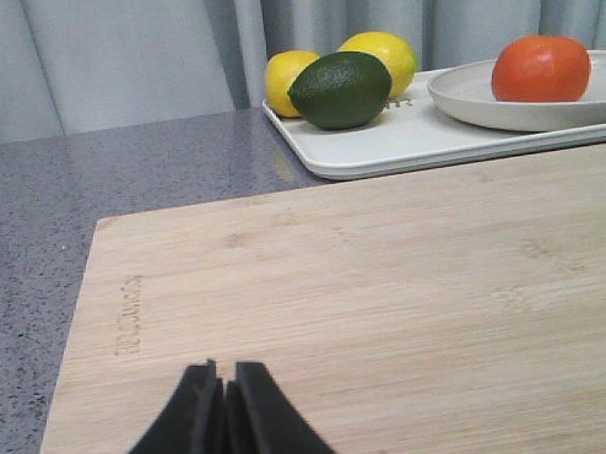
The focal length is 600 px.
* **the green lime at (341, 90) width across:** 3.1 in
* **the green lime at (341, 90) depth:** 19.5 in
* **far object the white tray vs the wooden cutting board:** the white tray
